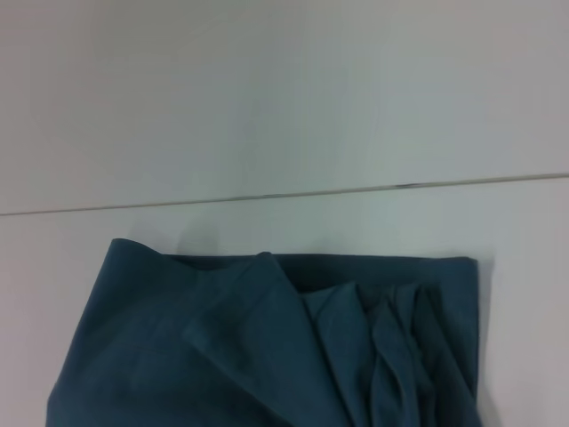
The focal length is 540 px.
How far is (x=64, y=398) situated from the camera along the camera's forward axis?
0.318 m

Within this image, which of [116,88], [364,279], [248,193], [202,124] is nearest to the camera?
[364,279]

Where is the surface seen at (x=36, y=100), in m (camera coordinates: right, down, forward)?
(-0.310, -0.141, 0.667)

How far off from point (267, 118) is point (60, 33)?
1.352 ft

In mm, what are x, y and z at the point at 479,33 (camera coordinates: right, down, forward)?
(148, -142, 423)

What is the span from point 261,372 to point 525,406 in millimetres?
142

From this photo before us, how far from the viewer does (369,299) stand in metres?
0.317

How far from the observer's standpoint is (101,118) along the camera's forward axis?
0.589 meters

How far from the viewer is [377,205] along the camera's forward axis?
0.388 meters

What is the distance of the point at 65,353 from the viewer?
0.448 metres

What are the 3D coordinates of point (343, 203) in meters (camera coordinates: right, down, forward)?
(0.040, -0.009, 0.402)

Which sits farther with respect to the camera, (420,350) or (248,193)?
(248,193)

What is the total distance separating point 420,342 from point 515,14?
10.59 inches

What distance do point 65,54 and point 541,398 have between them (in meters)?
0.657

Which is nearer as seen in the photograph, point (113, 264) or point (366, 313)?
point (366, 313)

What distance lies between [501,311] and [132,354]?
0.220 metres

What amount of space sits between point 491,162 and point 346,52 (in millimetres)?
176

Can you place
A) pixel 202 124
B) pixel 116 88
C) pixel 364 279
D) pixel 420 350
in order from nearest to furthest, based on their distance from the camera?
1. pixel 420 350
2. pixel 364 279
3. pixel 202 124
4. pixel 116 88

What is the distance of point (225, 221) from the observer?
44.3cm

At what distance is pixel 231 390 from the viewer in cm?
30.3

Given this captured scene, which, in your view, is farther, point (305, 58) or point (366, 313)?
point (305, 58)

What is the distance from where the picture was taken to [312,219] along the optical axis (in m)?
0.407

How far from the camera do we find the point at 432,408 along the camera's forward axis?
11.39 inches
